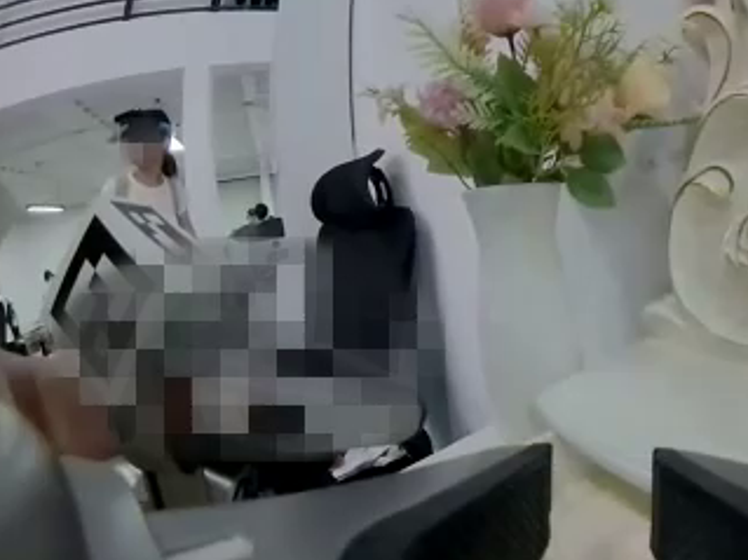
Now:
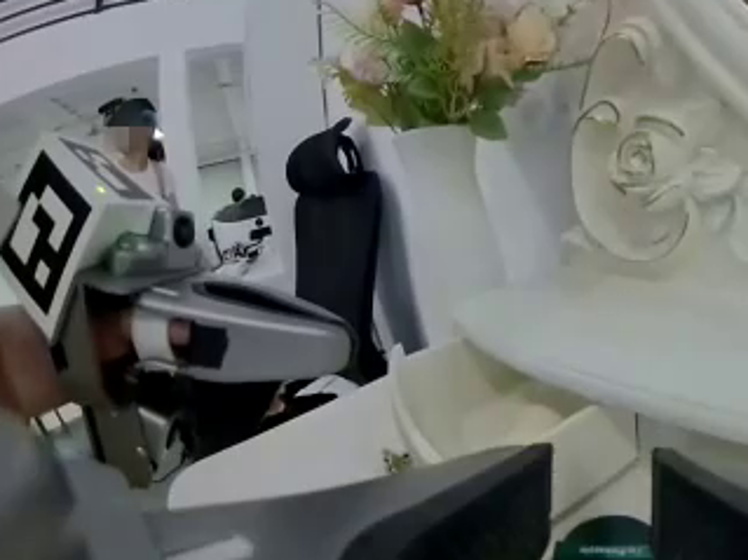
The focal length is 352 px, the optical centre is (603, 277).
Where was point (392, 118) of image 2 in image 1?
[461, 166]
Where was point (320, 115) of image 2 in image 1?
[348, 143]
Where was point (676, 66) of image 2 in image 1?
out of view
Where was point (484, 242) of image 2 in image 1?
[566, 315]
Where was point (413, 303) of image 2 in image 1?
[443, 349]
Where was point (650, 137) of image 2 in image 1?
out of view
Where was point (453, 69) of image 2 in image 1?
[558, 120]
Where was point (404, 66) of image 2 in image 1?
[493, 111]
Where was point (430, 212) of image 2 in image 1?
[506, 279]
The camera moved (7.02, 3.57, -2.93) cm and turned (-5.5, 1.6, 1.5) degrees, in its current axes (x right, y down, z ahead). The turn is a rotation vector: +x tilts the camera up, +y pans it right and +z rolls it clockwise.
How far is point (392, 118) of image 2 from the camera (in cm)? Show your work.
Same point in image 1: (461, 166)
Lens distortion: too large to triangulate
Depth by eye: about 28.4 cm
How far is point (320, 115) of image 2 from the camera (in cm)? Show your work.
Same point in image 1: (348, 143)
Lens distortion: too large to triangulate
Depth by eye: about 94.1 cm
